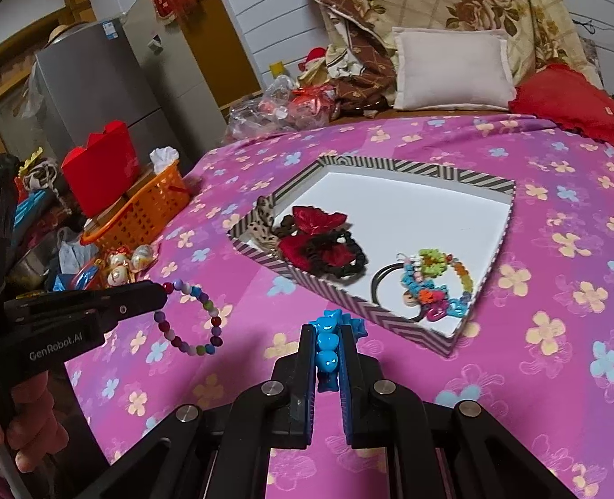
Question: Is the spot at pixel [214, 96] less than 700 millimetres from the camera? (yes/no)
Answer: no

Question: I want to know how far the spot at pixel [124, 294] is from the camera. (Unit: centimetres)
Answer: The spot at pixel [124, 294] sits about 14.5 centimetres away.

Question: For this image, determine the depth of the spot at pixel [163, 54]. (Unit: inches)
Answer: The camera is 49.5 inches from the spot at pixel [163, 54].

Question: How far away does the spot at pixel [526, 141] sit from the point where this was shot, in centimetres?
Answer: Approximately 37.2 centimetres.

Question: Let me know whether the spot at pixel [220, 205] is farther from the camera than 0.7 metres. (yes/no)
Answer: no

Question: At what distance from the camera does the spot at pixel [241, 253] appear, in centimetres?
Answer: Close to 39.7 centimetres.

